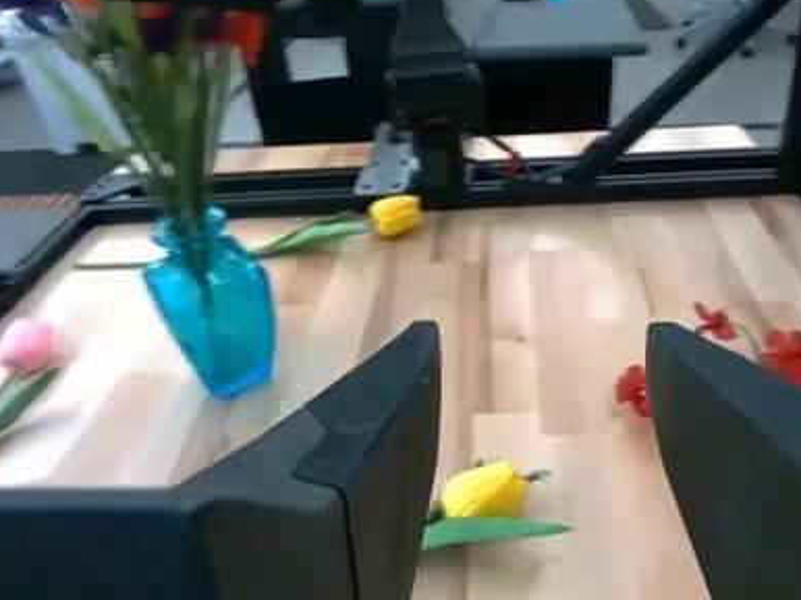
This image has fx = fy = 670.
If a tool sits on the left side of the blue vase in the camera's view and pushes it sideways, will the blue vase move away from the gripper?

No.

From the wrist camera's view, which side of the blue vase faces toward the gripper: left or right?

Right.

